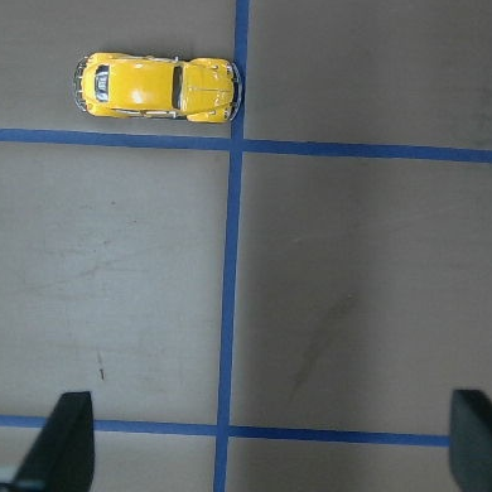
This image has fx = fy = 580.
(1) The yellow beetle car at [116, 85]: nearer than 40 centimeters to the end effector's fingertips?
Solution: yes
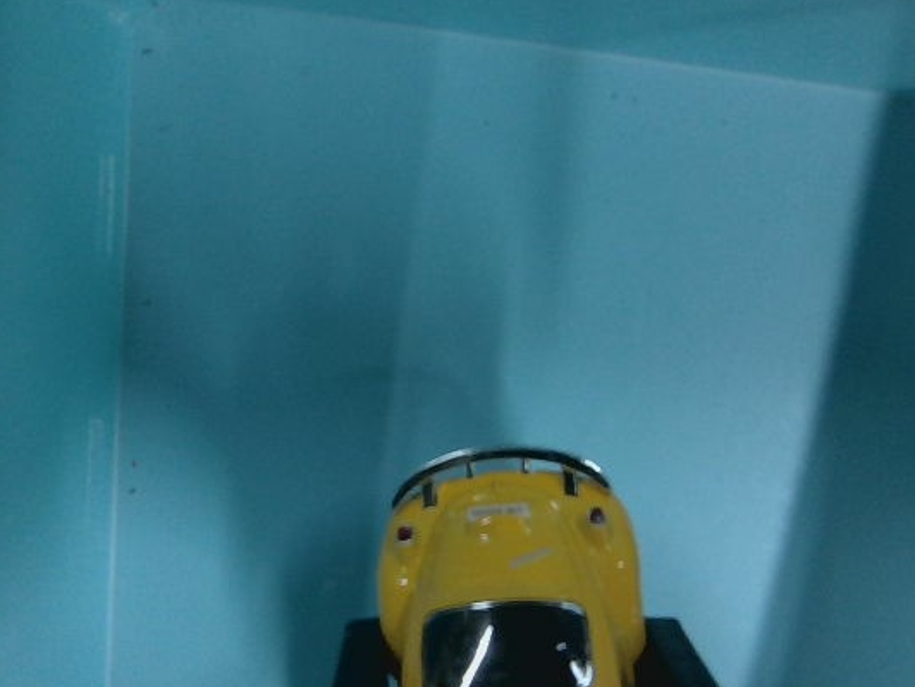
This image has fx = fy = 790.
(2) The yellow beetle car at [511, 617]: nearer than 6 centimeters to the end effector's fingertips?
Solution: yes
